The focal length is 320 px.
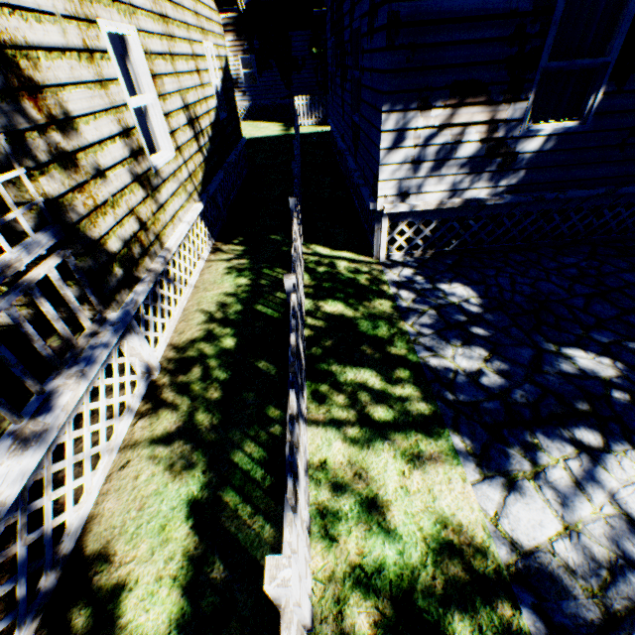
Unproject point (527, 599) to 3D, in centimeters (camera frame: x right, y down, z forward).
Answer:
(148, 200, 225)

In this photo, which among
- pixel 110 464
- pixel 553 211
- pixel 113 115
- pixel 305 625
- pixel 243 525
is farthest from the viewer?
pixel 553 211

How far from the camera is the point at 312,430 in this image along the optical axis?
339 cm

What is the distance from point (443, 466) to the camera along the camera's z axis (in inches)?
118

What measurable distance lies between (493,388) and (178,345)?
13.6ft

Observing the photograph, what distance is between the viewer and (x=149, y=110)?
4875 millimetres

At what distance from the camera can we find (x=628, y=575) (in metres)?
2.31

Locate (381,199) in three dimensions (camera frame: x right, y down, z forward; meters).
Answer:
(1.07, -1.96, 5.30)

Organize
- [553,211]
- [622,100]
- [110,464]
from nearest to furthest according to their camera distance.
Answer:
[110,464] → [622,100] → [553,211]

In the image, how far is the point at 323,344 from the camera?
4.39 metres

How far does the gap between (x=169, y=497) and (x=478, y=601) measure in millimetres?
2645

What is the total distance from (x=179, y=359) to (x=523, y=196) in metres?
5.99

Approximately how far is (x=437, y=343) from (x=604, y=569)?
2.49 meters

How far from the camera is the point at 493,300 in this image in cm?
490

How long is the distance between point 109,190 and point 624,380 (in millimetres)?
6140

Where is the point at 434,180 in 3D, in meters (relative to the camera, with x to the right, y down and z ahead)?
(1.89, -2.23, 5.14)

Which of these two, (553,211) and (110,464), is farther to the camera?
(553,211)

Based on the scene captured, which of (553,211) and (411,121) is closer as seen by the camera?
(411,121)

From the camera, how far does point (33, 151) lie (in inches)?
99.9

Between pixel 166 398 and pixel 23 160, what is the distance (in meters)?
2.64

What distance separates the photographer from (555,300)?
4.80 meters

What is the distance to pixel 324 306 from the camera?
5.08 m

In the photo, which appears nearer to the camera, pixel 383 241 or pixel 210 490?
pixel 210 490
